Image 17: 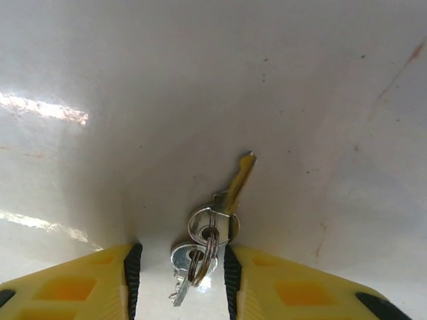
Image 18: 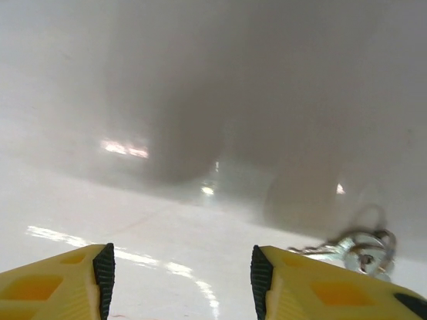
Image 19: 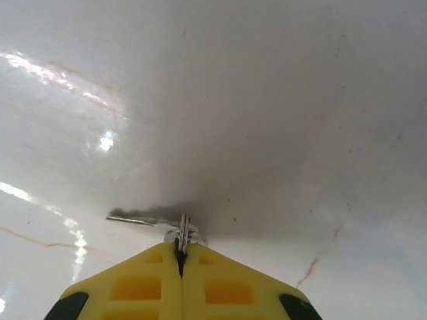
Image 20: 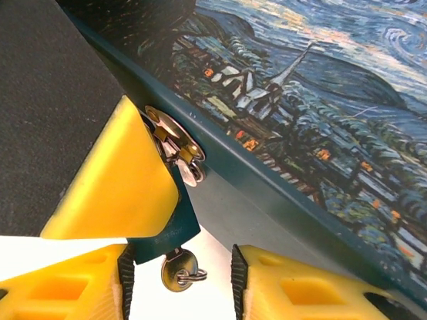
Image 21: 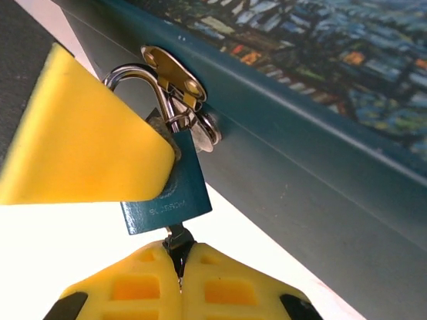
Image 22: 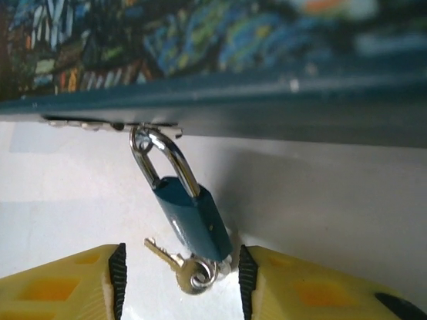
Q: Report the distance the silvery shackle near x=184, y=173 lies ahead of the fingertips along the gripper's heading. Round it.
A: 1 centimetre
